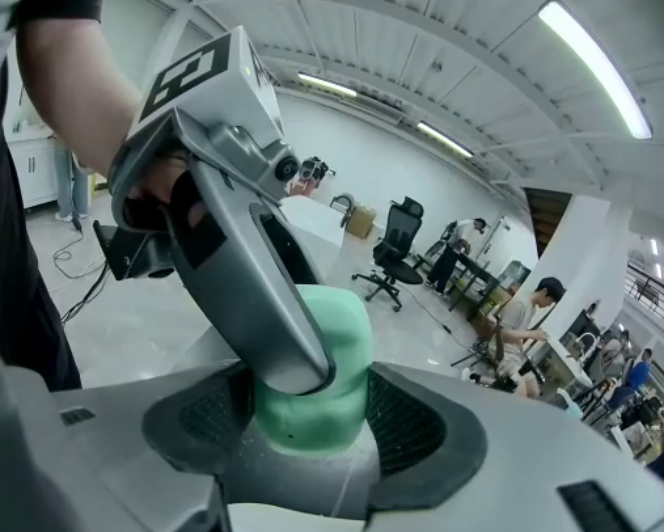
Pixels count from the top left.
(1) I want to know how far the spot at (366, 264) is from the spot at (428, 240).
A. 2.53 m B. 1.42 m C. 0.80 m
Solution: A.
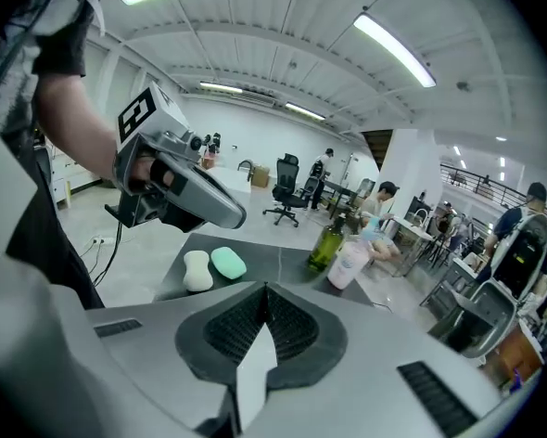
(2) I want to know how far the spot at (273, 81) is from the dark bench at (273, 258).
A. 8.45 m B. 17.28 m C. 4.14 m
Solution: C.
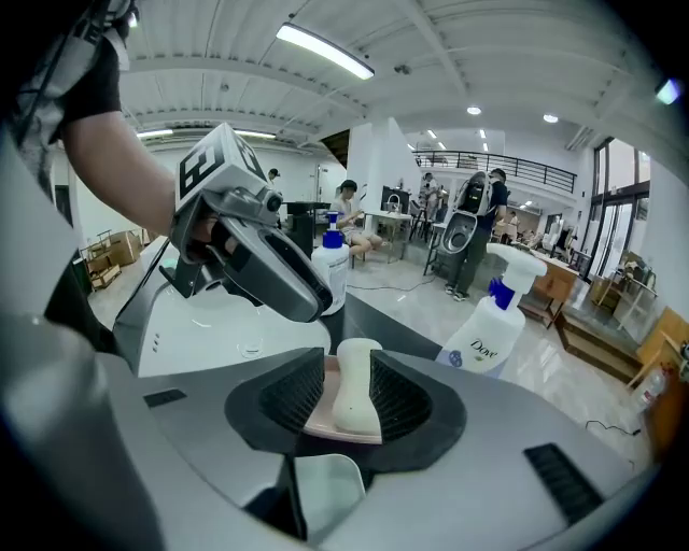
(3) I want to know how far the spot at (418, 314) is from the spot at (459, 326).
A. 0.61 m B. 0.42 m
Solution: B.
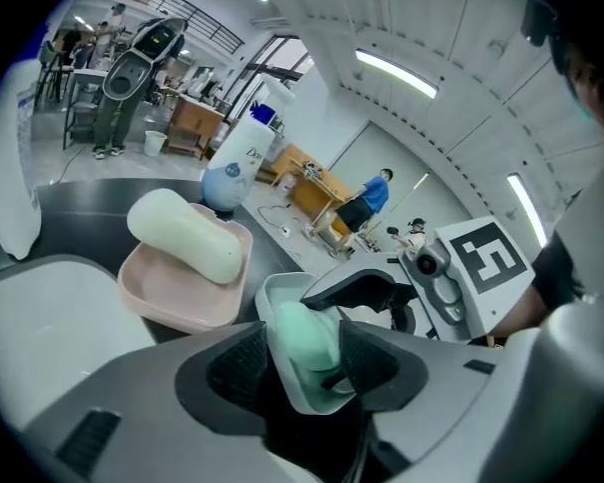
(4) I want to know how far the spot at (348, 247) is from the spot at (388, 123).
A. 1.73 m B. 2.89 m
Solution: B.
